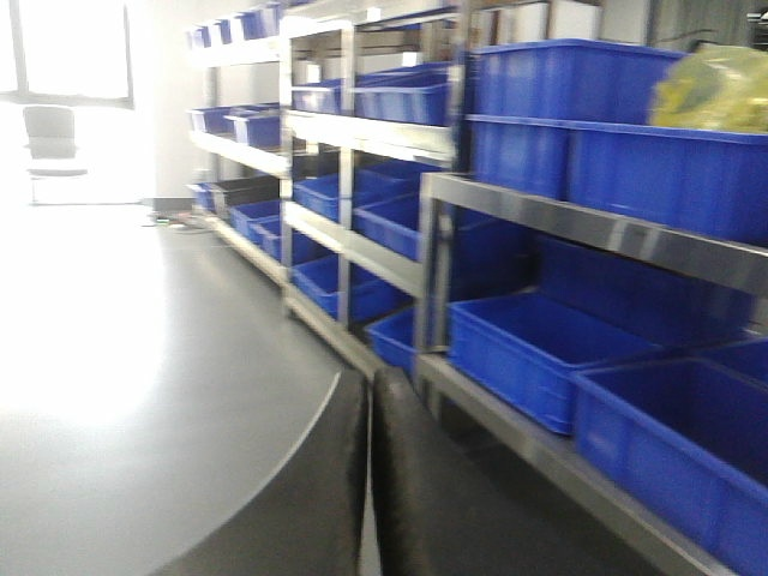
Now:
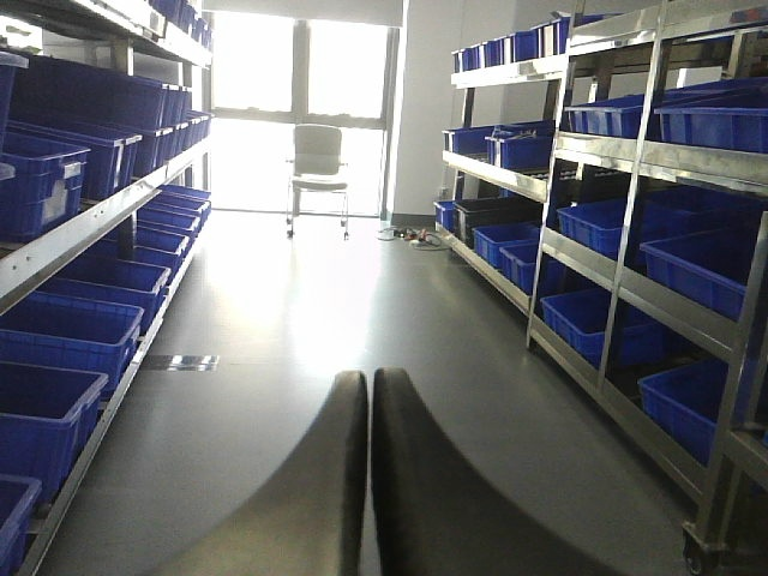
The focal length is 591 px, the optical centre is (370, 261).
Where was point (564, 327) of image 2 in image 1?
[311, 291]
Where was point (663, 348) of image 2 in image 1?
[391, 297]
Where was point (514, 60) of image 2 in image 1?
[241, 40]
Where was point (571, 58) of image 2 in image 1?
[292, 40]
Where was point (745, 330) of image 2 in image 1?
[425, 272]
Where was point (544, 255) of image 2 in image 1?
[288, 227]
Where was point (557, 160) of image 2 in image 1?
[292, 137]
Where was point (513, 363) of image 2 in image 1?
[272, 331]
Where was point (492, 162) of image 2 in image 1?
[240, 141]
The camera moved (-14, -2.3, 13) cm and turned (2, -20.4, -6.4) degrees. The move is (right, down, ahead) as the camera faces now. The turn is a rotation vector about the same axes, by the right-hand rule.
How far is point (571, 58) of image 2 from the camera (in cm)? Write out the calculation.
In image 1: (292, 40)
Lens distortion: small
With the camera's turn undone = (292, 40) rotated by (-2, 20.4, 6.4) degrees = (529, 63)
Shift in x = 529 - 571 = -42 px
Pixels from centre = 529 - 370 = 159 px
Depth = (focal length · move right - pixels from centre · move ahead) / shift = (591 · (-14) - 159 · 13) / (-42) = (-8274 - 2067) / (-42) = -10341 / (-42) = 246.2 cm
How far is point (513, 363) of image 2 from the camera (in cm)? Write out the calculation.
In image 1: (272, 331)
Lens distortion: small
With the camera's turn undone = (272, 331) rotated by (-2, 20.4, 6.4) degrees = (476, 353)
Shift in x = 476 - 513 = -37 px
Pixels from centre = 476 - 370 = 106 px
Depth = (focal length · move right - pixels from centre · move ahead) / shift = (591 · (-14) - 106 · 13) / (-37) = (-8274 - 1378) / (-37) = -9652 / (-37) = 260.9 cm
